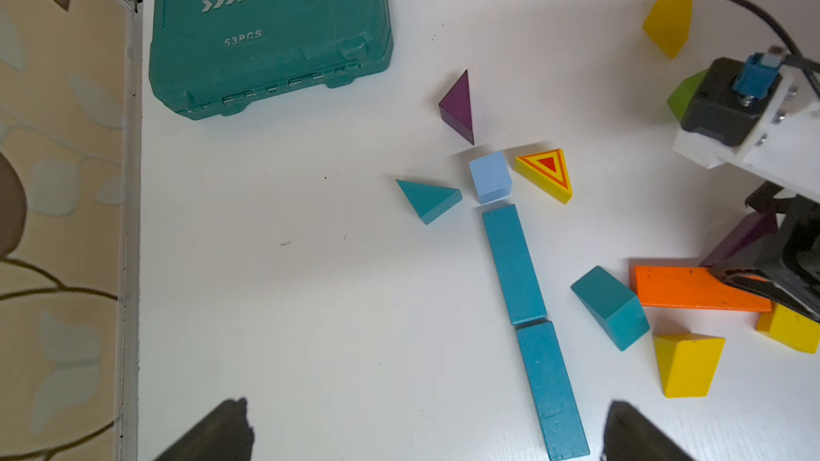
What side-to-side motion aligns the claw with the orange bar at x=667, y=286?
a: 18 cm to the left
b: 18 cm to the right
b
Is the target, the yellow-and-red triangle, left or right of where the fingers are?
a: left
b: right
b
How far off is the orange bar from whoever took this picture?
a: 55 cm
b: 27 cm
b
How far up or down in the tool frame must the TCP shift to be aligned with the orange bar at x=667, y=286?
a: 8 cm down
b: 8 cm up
a
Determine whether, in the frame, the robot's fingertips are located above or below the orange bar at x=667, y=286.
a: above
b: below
b
